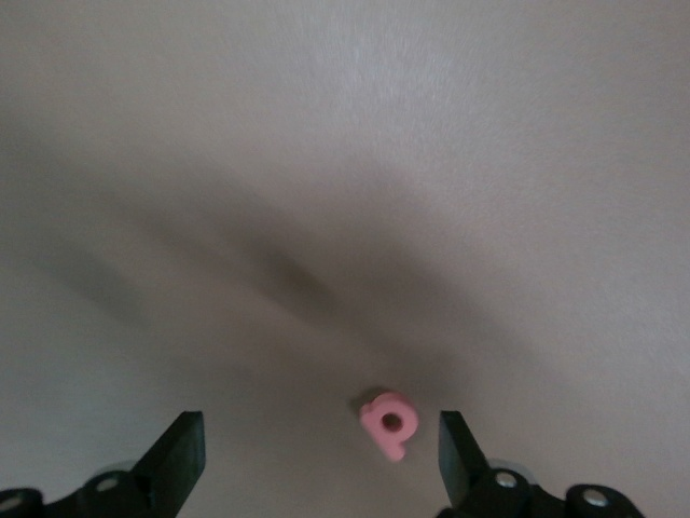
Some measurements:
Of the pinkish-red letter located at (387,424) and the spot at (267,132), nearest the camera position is the spot at (267,132).
